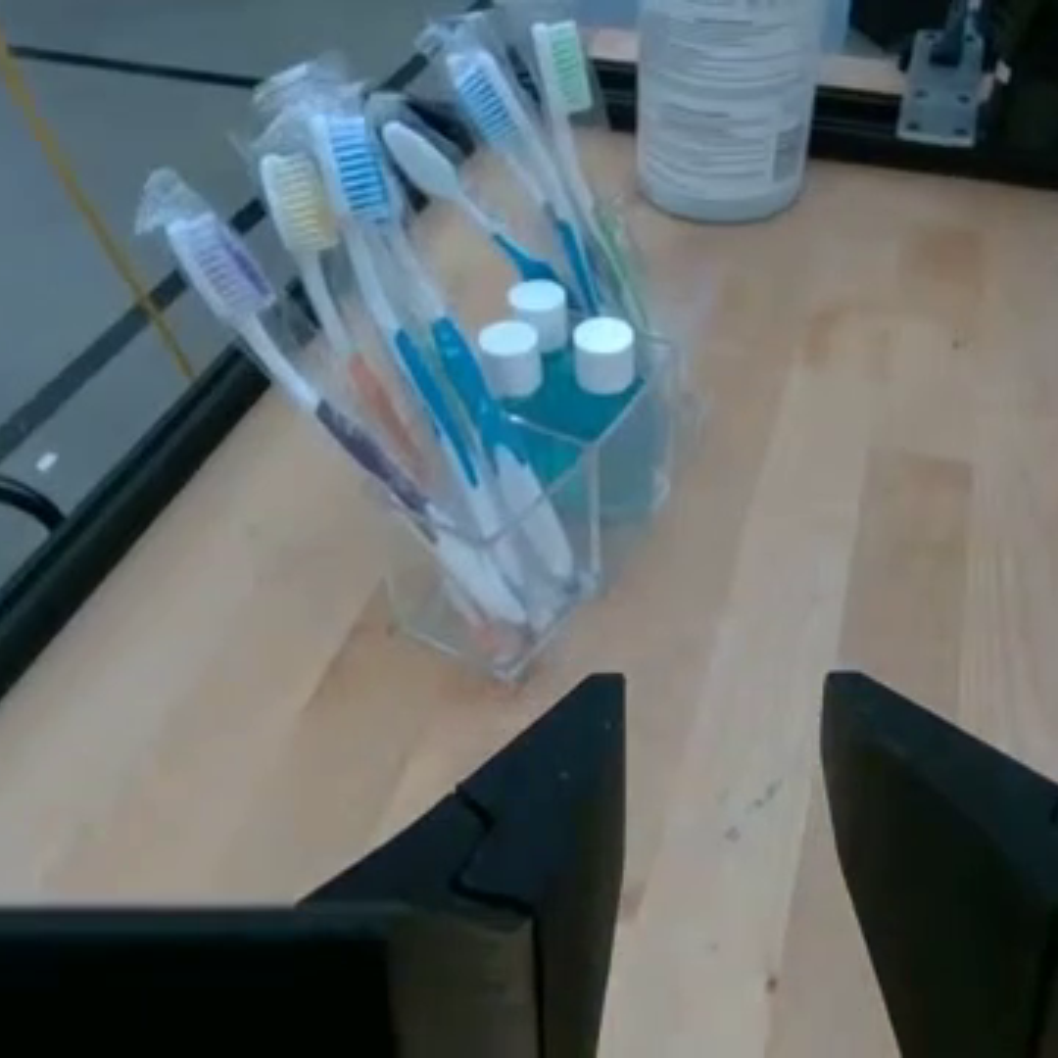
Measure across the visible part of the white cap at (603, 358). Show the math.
True span ≈ 2.8 cm
Endpoints: (603, 318), (603, 395)
Span in pixels = 395 - 318 = 77 px
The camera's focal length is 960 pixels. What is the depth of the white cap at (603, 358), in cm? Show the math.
Depth = focal length * true span / span in pixels = 960 * 2.8 / 77 = 34.9 cm
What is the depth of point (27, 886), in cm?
31.2
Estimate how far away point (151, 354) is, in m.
1.909
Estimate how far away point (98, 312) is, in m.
2.002
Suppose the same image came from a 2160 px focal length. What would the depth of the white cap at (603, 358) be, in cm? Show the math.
Depth = focal length * true span / span in pixels = 2160 * 2.8 / 77 = 78.5 cm
